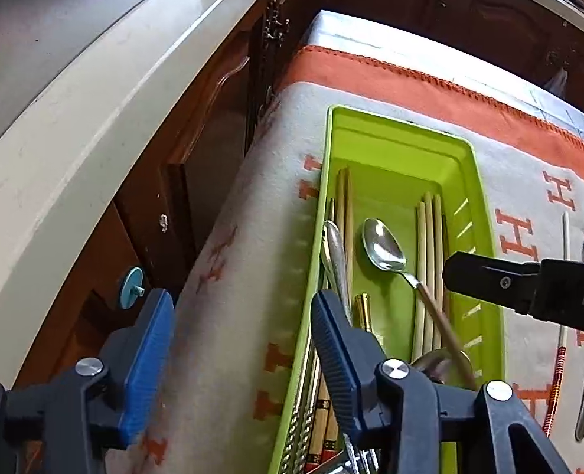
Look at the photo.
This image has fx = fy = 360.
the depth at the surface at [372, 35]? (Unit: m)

approx. 0.422 metres

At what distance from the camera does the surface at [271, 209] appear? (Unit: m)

approx. 0.247 metres

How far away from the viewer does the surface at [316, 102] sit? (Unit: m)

approx. 0.315 metres

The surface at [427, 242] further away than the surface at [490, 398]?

yes

